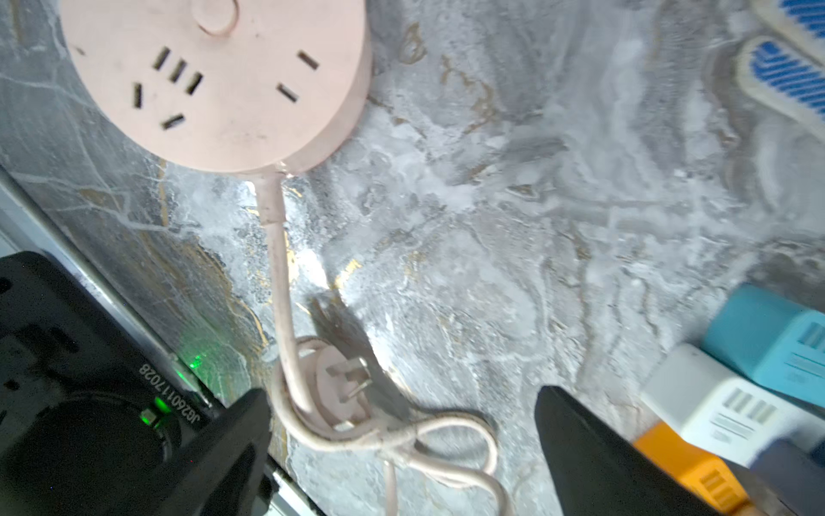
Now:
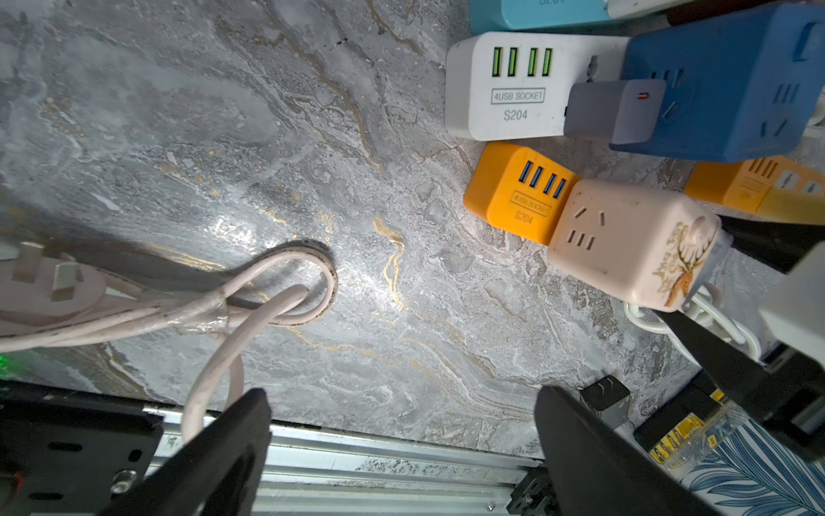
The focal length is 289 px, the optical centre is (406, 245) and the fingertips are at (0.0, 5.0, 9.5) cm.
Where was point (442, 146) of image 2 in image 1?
[628, 402]
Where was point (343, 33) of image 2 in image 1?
[616, 302]
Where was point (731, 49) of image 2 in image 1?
out of view
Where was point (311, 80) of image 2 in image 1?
[574, 317]
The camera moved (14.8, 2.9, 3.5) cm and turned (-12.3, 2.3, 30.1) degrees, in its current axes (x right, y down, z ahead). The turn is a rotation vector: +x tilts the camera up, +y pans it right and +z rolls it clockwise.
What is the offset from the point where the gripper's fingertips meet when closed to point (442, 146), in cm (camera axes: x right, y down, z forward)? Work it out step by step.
Same point in image 1: (628, 402)
Lens distortion: small
Without the rotation = (628, 402) rotated by (12.3, -2.3, -30.1) degrees = (631, 213)
Parallax in x = 631 − 442 = 189 px
Pixels from centre = 631 − 406 = 225 px
Depth = (focal length × move right − pixels from centre × move ahead) ÷ parallax = (289 × 14.8 − 225 × 3.5) ÷ 189 = (4277.2 − 787.5) ÷ 189 = 3489.7 ÷ 189 = 18.5 cm
Right of the camera ≈ 2.3 cm
Down from the camera ≈ -5.9 cm
Offset = (right, down, depth) − fingertips = (2.3, -5.9, 18.5) − (0.0, 5.0, 9.5) = (2.3, -10.9, 9.0) cm
Would closing now pinch that exact spot? no
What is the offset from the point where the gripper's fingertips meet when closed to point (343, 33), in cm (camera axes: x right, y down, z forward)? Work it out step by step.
Same point in image 1: (616, 302)
Lens distortion: small
Without the rotation = (616, 302) rotated by (12.3, -2.3, -30.1) degrees = (588, 133)
Parallax in x = 588 − 343 = 245 px
Pixels from centre = 588 − 406 = 182 px
Depth = (focal length × move right − pixels from centre × move ahead) ÷ parallax = (289 × 14.8 − 182 × 3.5) ÷ 245 = (4277.2 − 637) ÷ 245 = 3640.2 ÷ 245 = 14.9 cm
Right of the camera ≈ -3.2 cm
Down from the camera ≈ -10.2 cm
Offset = (right, down, depth) − fingertips = (-3.2, -10.2, 14.9) − (0.0, 5.0, 9.5) = (-3.2, -15.2, 5.4) cm
Would closing now pinch that exact spot? no
